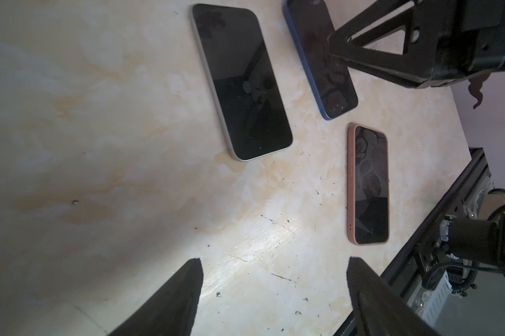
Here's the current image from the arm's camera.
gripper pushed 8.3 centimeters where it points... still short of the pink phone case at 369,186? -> yes
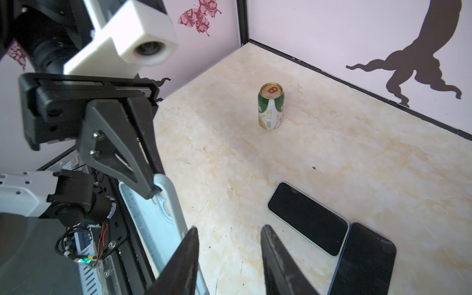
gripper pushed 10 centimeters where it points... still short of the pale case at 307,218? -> yes
